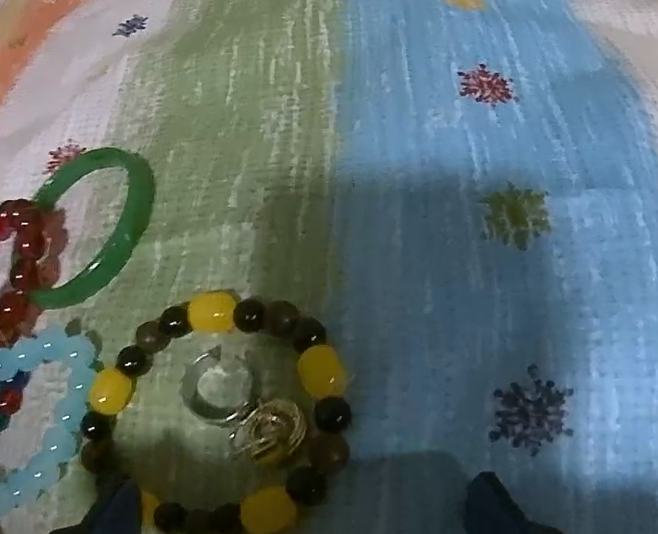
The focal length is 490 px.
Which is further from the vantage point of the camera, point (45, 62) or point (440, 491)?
point (45, 62)

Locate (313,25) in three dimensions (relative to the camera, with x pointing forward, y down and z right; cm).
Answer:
(21.2, -11.7, -0.6)

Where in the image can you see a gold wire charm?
(268, 439)

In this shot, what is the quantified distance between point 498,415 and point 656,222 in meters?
0.082

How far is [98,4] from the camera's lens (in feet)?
0.990

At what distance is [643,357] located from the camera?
11.1 cm

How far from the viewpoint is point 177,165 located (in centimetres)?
18.4

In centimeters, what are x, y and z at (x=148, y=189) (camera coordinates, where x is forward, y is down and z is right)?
(18.0, -3.2, -7.0)

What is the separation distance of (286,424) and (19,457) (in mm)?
102

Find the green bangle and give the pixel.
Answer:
(98,226)

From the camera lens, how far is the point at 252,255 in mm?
154

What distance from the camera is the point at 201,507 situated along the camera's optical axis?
117 mm

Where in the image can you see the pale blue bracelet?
(16,423)

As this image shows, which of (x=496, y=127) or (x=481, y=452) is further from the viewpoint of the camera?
(x=496, y=127)

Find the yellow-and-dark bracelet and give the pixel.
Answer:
(221, 313)

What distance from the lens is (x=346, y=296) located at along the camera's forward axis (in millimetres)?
140

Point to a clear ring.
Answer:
(217, 391)

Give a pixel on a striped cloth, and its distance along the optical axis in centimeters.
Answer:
(465, 163), 15.3 centimeters

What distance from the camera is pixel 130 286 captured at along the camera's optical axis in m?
0.160

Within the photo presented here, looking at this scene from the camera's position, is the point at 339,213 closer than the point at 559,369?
No

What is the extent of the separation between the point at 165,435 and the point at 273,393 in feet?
0.115

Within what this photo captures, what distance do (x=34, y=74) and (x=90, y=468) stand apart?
27.5 centimetres

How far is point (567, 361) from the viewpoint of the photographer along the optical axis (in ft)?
0.382
